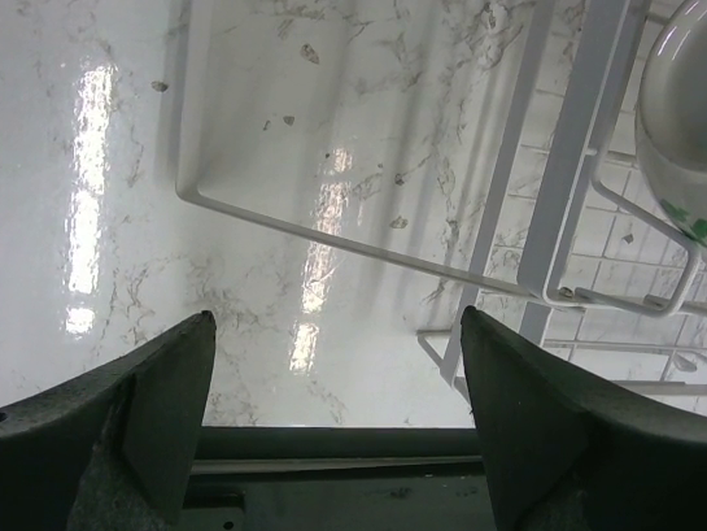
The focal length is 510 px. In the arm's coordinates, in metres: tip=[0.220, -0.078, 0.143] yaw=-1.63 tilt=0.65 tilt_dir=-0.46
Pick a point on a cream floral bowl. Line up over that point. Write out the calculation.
Cream floral bowl: at (693, 101)
Where the gripper would land: (267, 225)
Gap right in the picture ≈ 0.090 m
Gap up in the picture ≈ 0.061 m
Picture right, in the arm's axes = (cos(yaw), sin(yaw)) = (cos(-1.63), sin(-1.63)) = (-0.059, -0.998)
Picture up, in the arm's axes = (-sin(yaw), cos(yaw)) = (0.998, -0.059)
Move = gap right × picture right + gap up × picture up = 0.090 × (-0.059, -0.998) + 0.061 × (0.998, -0.059) = (0.056, -0.093) m
New position = tip + move = (0.220, -0.078) + (0.056, -0.093) = (0.276, -0.171) m
Distance to move = √(0.056² + (-0.093)²) = 0.109 m
Already lined up (within 0.02 m)? 0.109 ≥ 0.02, so no
